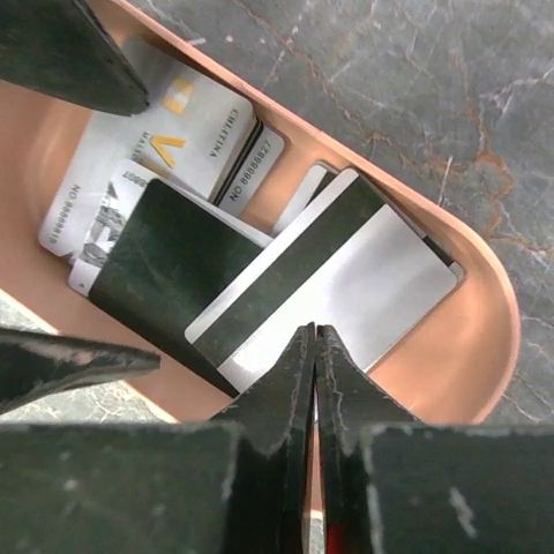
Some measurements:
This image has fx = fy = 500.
<question>I'm aiming for the thin silvery VIP credit card seen at 185,139: left or right from here?
A) right B) left</question>
<answer>B)</answer>
<question>How far ahead, along the approach direction, is the thin silvery VIP credit card seen at 185,139 from the gripper fingers?
A) 0.125 metres B) 0.066 metres C) 0.237 metres</question>
<answer>B)</answer>
